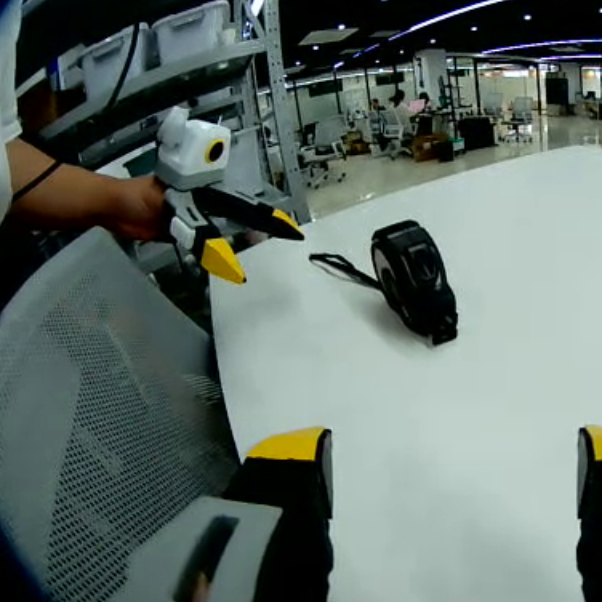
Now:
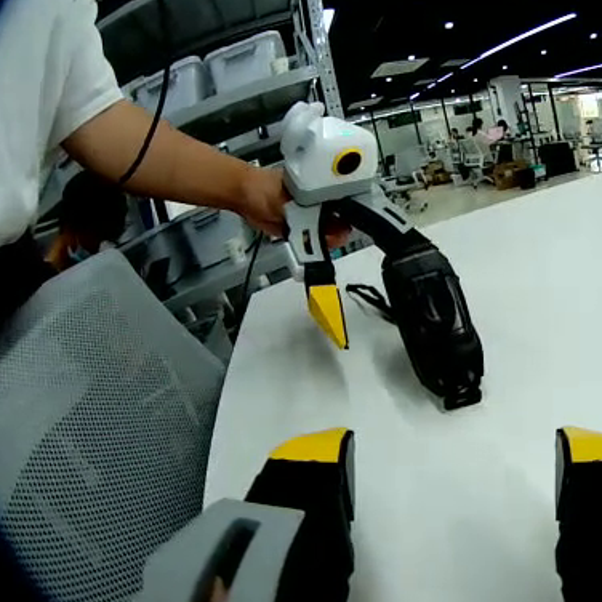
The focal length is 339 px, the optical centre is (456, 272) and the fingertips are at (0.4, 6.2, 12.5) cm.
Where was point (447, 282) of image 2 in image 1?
[433, 251]
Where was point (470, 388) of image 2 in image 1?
[447, 328]
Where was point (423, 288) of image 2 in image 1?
[416, 256]
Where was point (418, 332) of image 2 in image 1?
[411, 288]
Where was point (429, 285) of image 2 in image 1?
[421, 254]
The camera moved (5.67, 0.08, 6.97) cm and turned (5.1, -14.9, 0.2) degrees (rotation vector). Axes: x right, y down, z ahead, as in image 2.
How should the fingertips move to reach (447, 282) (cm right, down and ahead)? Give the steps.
In image 1: (433, 251)
Lens distortion: small
Without the rotation = (433, 251) rotated by (-5.1, 14.9, -0.2) degrees = (522, 281)
Parallax in x = 522 - 447 = 75 px
Pixels from centre = 522 - 456 = 66 px
Depth = (focal length · move right - pixels from centre · move ahead) / parallax = (339 · 5.67 - 66 · 6.97) / 75 = (1922.13 - 460.02) / 75 = 1462.11 / 75 = 19.5 cm
Right of the camera = (x - centre x) · depth / focal length = (447 - 456) · 19.5 / 339 = -0.5 cm
Down from the camera = (y - centre y) · depth / focal length = (282 - 272) · 19.5 / 339 = 0.6 cm
From the fingertips = (right, down, depth) - fingertips = (-0.5, 0.6, 19.5) - (0.4, 6.2, 12.5) = (-0.9, -5.6, 7.0) cm
Between the fingers? no
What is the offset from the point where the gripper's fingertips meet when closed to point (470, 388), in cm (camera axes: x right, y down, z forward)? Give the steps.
In image 1: (447, 328)
Lens distortion: small
Without the rotation = (447, 328) rotated by (-5.1, 14.9, -0.2) degrees = (538, 362)
Parallax in x = 538 - 470 = 68 px
Pixels from centre = 538 - 456 = 82 px
Depth = (focal length · move right - pixels from centre · move ahead) / parallax = (339 · 5.67 - 82 · 6.97) / 68 = (1922.13 - 571.54) / 68 = 1350.59 / 68 = 19.9 cm
Right of the camera ≈ 0.8 cm
Down from the camera ≈ 7.1 cm
From the fingertips = (right, down, depth) - fingertips = (0.8, 7.1, 19.9) - (0.4, 6.2, 12.5) = (0.4, 0.9, 7.4) cm
Between the fingers? no
